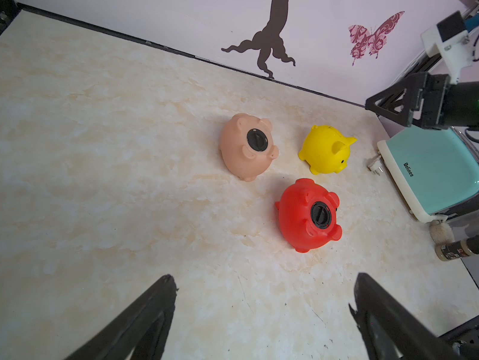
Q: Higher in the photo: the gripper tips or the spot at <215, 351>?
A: the gripper tips
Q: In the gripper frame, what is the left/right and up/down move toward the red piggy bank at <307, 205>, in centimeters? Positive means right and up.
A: [7.5, -10.9]
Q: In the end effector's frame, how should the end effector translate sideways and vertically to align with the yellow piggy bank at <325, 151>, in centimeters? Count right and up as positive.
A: [14.6, -8.3]
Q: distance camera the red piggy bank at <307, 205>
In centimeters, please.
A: 33.3
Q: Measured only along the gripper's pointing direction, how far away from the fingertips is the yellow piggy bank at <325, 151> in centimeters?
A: 37.4
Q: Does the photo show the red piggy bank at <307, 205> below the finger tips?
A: no
